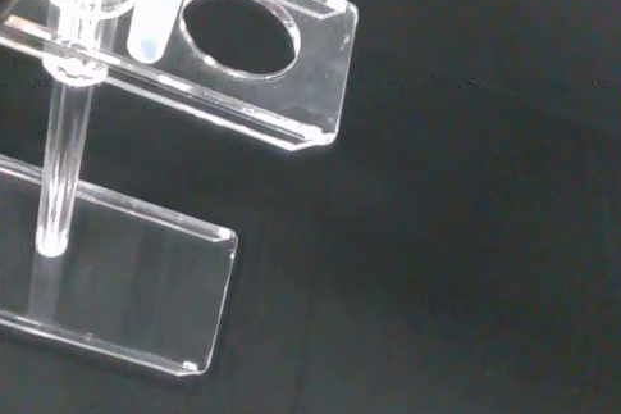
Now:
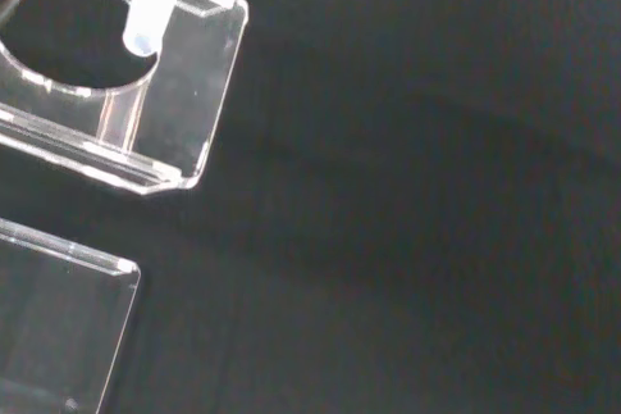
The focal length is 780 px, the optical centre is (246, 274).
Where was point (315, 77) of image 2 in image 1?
[372, 76]
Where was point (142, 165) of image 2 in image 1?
[293, 127]
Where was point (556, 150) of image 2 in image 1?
[586, 137]
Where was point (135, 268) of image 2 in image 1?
[233, 235]
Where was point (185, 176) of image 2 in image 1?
[324, 134]
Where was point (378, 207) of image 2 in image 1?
[432, 186]
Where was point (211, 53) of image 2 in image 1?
[333, 46]
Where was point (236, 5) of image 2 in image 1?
[348, 10]
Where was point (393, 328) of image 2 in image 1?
[450, 288]
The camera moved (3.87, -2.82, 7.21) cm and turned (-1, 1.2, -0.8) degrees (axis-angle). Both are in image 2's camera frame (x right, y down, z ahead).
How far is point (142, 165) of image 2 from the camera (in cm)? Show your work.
In image 1: (293, 127)
Lens distortion: small
With the camera's turn undone = (293, 127) rotated by (1, -1.2, 0.8) degrees = (279, 114)
Parallax in x = 279 − 142 = 137 px
Pixels from centre = 279 − 246 = 33 px
Depth = (focal length × move right − pixels from centre × move ahead) ÷ parallax = (780 × 3.87 − 33 × 7.21) ÷ 137 = (3018.6 − 237.93) ÷ 137 = 2780.67 ÷ 137 = 20.3 cm
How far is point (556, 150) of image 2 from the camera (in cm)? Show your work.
In image 1: (586, 137)
Lens distortion: small
With the camera's turn undone = (586, 137) rotated by (1, -1.2, 0.8) degrees = (570, 129)
Parallax in y = 129 − 150 = -21 px
Pixels from centre = 129 − 274 = -145 px
Depth = (focal length × move down − pixels from centre × move ahead) ÷ parallax = (780 × (-2.82) − (-145) × 7.21) ÷ (-21) = (-2199.6 − (-1045.45)) ÷ (-21) = -1154.15 ÷ (-21) = 55.0 cm
